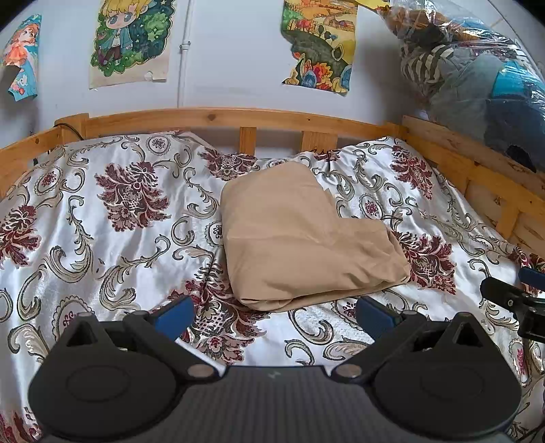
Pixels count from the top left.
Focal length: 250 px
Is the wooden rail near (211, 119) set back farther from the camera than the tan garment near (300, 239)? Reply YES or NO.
YES

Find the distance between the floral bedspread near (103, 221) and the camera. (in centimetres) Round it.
35

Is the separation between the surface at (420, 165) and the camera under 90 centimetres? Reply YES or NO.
YES

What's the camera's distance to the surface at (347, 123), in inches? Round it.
29

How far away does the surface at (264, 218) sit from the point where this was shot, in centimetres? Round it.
37

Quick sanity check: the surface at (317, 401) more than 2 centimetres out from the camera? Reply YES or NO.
YES

